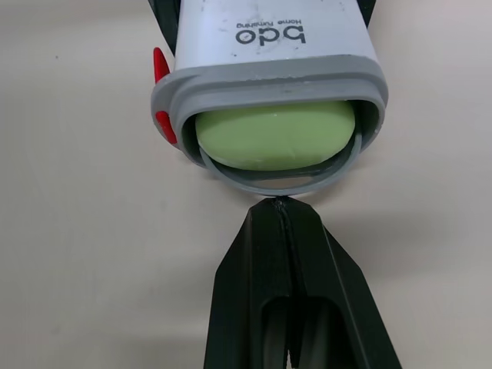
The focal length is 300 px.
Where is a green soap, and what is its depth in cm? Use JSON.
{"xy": [294, 136], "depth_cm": 8.1}
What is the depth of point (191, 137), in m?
0.089
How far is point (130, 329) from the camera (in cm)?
9.2
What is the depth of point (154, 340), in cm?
9.0
